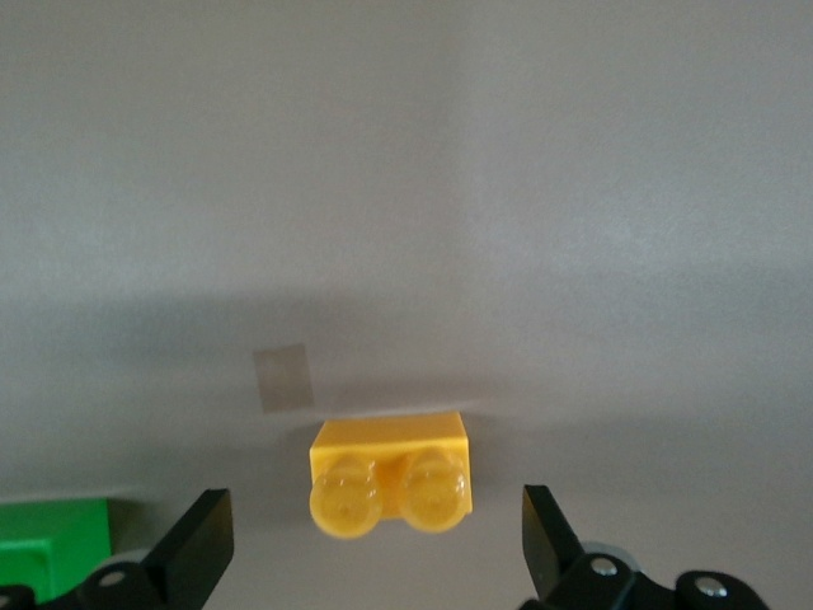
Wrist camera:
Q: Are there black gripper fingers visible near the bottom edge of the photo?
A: Yes, there are.
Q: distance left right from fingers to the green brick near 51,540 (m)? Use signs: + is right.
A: -0.135
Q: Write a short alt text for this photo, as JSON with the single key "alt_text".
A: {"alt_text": "A yellow toy brick with rounded studs on a grey surface between two black gripper fingers, with part of a green block at the lower left"}
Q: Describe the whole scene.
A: A plain grey surface fills most of the view, with soft shadows and a small brownish square patch on it. A yellow toy brick with two rounded studs showing sits near the bottom, between two black gripper fingers. Part of a green block is visible in the lower left corner.
